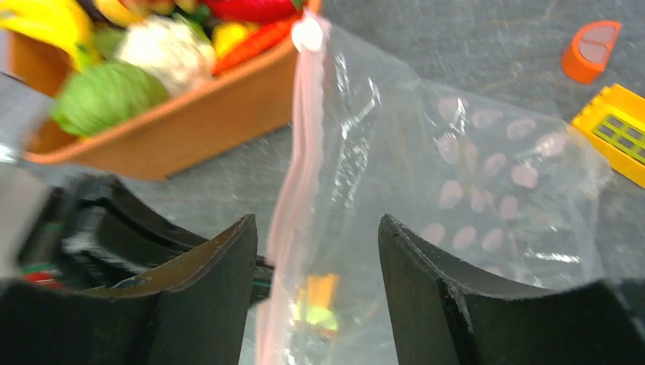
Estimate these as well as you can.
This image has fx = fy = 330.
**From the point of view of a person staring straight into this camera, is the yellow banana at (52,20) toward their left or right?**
Right.

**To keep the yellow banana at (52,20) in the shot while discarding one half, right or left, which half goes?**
Right.

